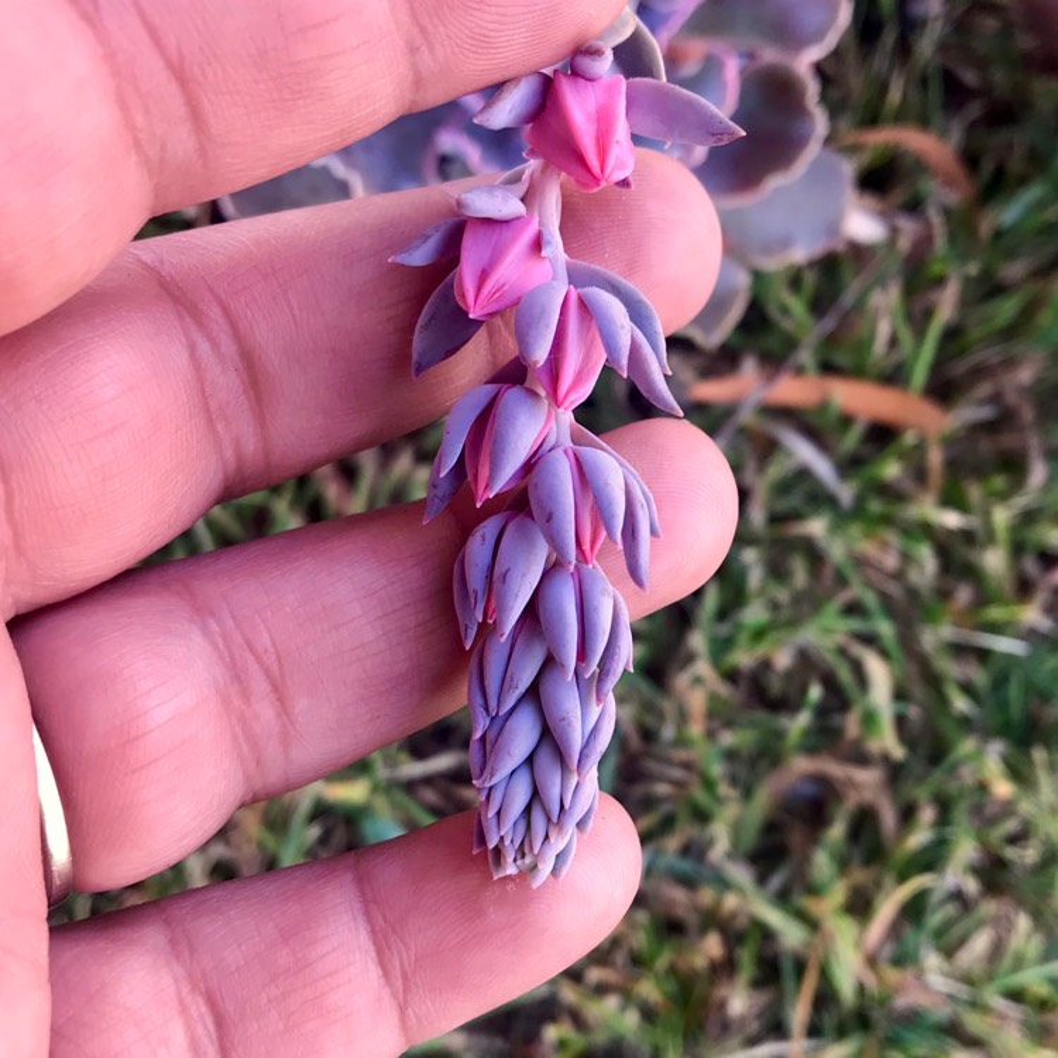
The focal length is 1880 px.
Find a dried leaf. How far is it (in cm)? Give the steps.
Position in the image: (834, 392)
Endpoints: (690, 387), (947, 412)
Size in pixels = √((947 − 690)² + (412 − 387)²) = 258 px
Actual size ≈ 3.8 cm
Distance = focal length × actual size / size in pixels = 1880 × 3.8 / 258 = 27.7 cm
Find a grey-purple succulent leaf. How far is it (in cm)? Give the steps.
Position in the image: (768, 136)
Endpoints: (725, 205), (806, 69)
Size in pixels = √((806 − 725)² + (205 − 69)²) = 158 px
Actual size ≈ 2.0 cm
Distance = focal length × actual size / size in pixels = 1880 × 2.0 / 158 = 23.8 cm
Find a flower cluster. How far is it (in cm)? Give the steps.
Position in the image: (546, 454)
Endpoints: (535, 883), (580, 48)
Size in pixels = √((580 − 535)² + (883 − 48)²) = 836 px
Actual size ≈ 8.4 cm
Distance = focal length × actual size / size in pixels = 1880 × 8.4 / 836 = 18.9 cm
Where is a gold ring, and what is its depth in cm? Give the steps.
Position in the image: (52, 828)
Endpoints: (35, 724), (61, 902)
Size in pixels = √((61 − 35)² + (902 − 724)²) = 180 px
Actual size ≈ 2.0 cm
Distance = focal length × actual size / size in pixels = 1880 × 2.0 / 180 = 20.9 cm
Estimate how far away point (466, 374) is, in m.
0.21
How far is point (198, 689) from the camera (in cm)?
20.9
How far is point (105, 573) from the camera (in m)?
0.21
